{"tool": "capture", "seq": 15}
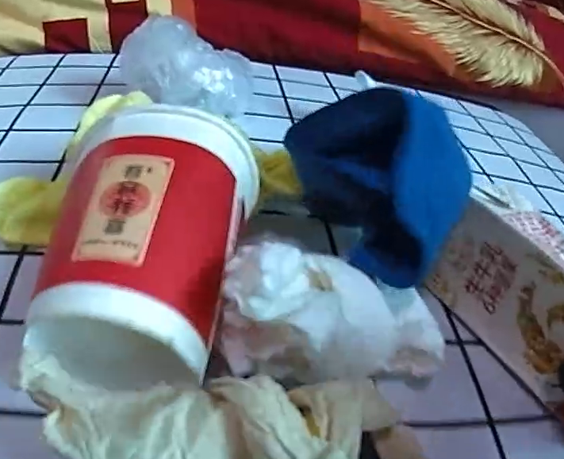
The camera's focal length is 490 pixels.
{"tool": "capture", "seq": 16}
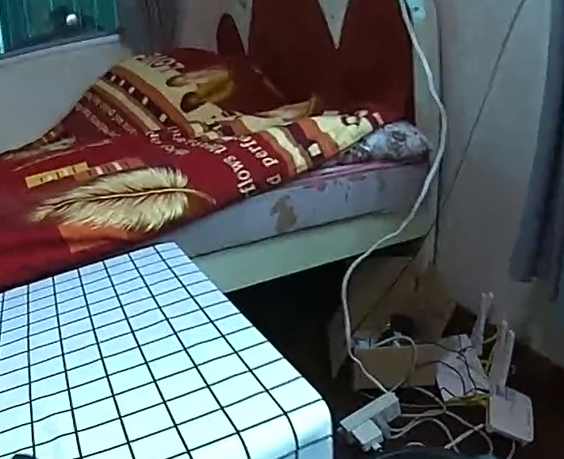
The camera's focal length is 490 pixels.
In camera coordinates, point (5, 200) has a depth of 90.4 cm.
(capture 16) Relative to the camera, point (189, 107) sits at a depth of 161.5 cm.
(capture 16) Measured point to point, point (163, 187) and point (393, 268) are 65.7 cm apart.
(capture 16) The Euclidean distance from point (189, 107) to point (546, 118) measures 118.0 cm.
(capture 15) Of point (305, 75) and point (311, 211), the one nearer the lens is point (311, 211).
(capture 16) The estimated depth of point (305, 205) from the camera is 104.4 cm.
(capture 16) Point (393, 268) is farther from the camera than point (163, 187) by 36.5 cm.
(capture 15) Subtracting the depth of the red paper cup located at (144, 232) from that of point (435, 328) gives 4.2 cm.
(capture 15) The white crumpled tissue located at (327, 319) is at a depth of 13.4 cm.
